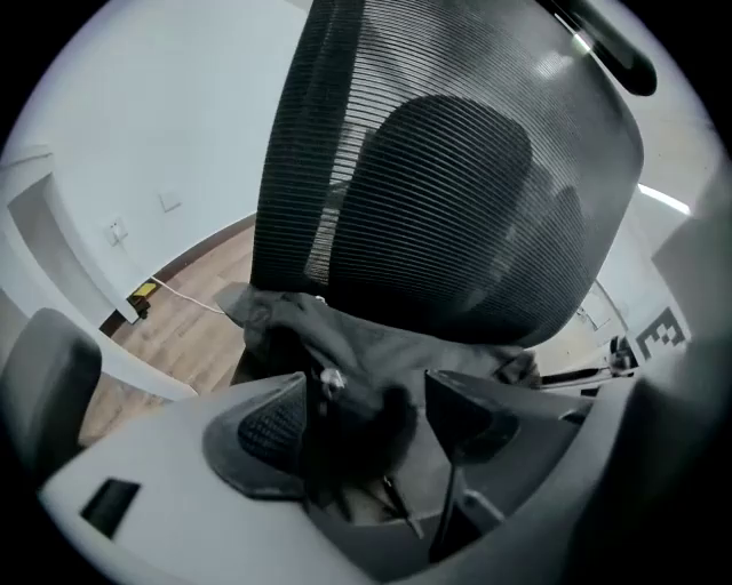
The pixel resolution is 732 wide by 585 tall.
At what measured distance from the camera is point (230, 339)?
2.409 feet

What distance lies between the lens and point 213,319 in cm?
76.8

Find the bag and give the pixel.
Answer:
(344, 333)
